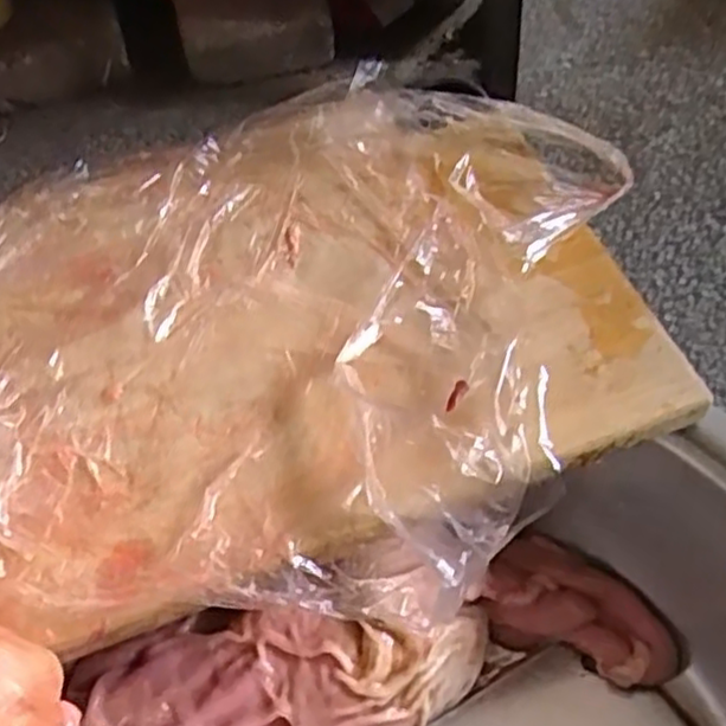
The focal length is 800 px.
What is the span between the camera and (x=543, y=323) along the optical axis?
34.1 cm

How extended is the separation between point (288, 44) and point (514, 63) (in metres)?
0.195

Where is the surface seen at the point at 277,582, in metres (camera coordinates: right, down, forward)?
(-0.031, 0.079, 0.293)

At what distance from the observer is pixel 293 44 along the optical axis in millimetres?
650

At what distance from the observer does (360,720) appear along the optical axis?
35.7 centimetres

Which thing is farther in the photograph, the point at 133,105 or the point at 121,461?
the point at 133,105

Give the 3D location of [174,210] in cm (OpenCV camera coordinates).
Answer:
(-9.3, -7.6, 39.4)

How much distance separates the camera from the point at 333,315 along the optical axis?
0.350m

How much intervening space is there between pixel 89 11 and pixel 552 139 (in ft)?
1.415

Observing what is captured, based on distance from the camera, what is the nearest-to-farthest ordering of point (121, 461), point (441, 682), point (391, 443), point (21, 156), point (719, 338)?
point (391, 443) → point (121, 461) → point (441, 682) → point (719, 338) → point (21, 156)

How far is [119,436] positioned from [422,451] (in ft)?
0.423

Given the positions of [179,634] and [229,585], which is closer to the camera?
[229,585]

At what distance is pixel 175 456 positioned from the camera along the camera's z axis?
321mm

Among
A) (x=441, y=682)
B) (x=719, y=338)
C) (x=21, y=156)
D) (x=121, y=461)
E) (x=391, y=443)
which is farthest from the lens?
(x=21, y=156)

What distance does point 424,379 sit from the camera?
0.329 m

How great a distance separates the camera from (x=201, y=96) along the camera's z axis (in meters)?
0.642

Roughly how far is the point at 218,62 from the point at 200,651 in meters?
0.467

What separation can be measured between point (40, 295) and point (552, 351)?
233mm

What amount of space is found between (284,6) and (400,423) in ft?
1.604

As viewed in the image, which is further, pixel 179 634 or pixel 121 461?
pixel 179 634

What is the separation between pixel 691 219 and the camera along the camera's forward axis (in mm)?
562

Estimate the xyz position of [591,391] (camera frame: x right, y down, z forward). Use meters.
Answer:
(0.091, 0.011, 0.325)

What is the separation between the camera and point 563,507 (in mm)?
359
